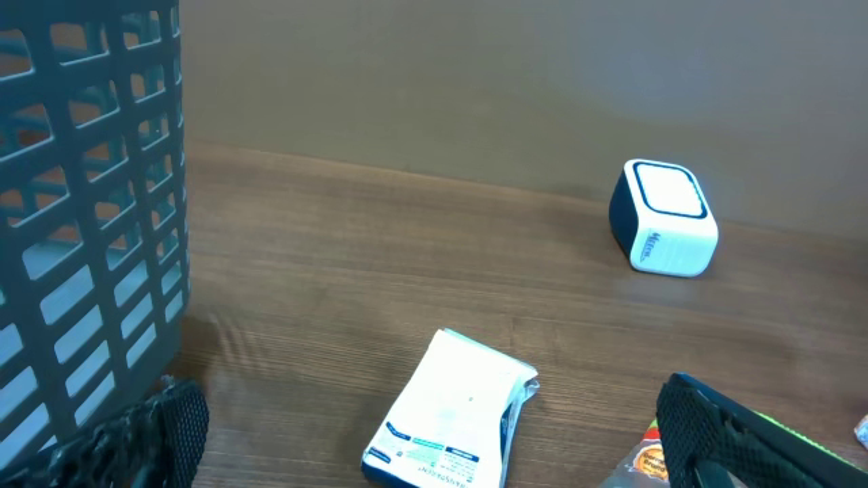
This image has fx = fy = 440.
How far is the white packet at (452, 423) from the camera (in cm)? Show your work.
Actual size ≈ 7.3 cm
Edges: (398, 399), (509, 449)
Apparent size = sqrt((509 - 398)^2 + (449 - 399)^2) = 122 px
Depth = focal length * actual size / apparent size = 440 * 7.3 / 122 = 26.3 cm
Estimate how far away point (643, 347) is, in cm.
37.8
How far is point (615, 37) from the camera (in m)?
0.52
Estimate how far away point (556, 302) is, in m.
0.42
